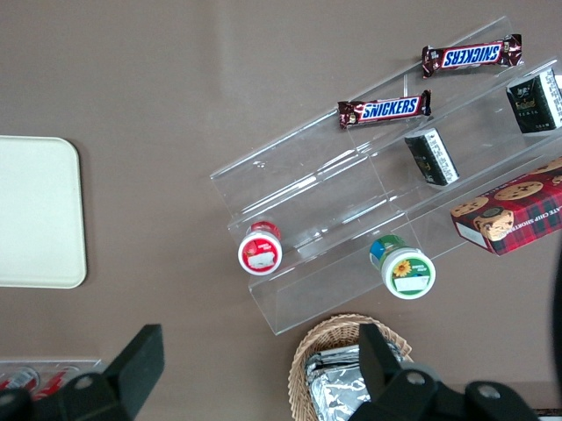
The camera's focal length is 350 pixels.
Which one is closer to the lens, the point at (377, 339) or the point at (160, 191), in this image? the point at (377, 339)
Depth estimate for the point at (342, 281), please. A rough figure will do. 50 cm
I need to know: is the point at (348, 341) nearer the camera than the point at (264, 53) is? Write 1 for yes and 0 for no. 0
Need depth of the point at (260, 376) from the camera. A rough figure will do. 62 cm
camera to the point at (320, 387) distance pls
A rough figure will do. 53 cm
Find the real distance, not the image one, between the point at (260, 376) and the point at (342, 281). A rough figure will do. 27 cm
